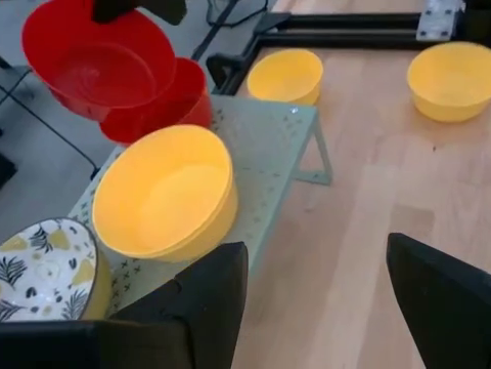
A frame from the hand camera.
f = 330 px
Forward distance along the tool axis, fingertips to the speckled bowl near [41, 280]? About 13.8 cm along the axis.
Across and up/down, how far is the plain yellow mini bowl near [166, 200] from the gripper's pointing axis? Shift 11.6 cm left and 5.5 cm down.
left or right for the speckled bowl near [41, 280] Left!
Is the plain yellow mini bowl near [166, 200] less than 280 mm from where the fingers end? yes
